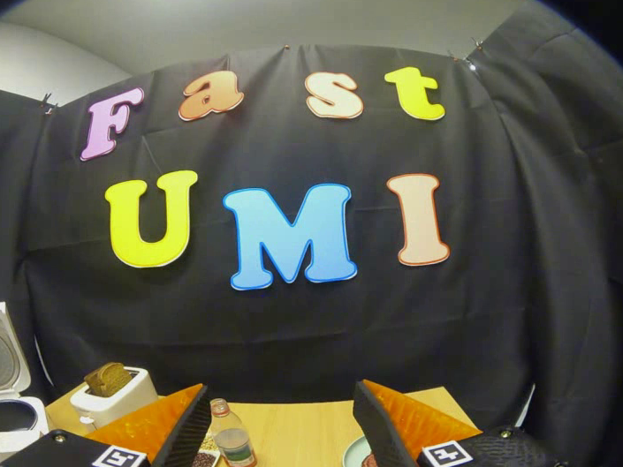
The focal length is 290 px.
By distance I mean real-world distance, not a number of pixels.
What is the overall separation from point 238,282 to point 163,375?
413 mm

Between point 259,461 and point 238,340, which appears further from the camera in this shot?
point 238,340

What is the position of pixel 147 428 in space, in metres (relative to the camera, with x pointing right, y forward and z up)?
(-0.064, 0.072, -0.087)

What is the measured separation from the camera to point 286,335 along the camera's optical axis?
0.681 m

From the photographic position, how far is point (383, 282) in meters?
0.704

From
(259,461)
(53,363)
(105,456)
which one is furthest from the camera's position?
(53,363)

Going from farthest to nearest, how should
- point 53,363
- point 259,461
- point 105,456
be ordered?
point 53,363
point 259,461
point 105,456

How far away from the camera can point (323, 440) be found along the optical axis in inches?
15.94

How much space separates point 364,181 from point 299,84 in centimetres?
42.2

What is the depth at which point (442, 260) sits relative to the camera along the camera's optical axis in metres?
0.711

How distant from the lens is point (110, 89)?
29.74 inches

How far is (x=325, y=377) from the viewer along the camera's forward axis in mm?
664

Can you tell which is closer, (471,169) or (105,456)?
(105,456)

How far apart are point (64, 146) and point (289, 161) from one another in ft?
2.731

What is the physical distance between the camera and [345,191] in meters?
0.740

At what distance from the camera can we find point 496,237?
713 mm

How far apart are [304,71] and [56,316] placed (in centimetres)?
125.3

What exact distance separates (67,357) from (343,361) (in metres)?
0.936

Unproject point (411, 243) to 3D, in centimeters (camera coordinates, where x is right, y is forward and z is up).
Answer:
(26.5, 72.0, -2.3)

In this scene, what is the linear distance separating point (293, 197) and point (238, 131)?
11.12 inches

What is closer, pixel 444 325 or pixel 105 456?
pixel 105 456

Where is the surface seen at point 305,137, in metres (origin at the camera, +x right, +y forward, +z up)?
(-0.011, 0.763, 0.310)

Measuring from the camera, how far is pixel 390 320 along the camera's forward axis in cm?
68.7
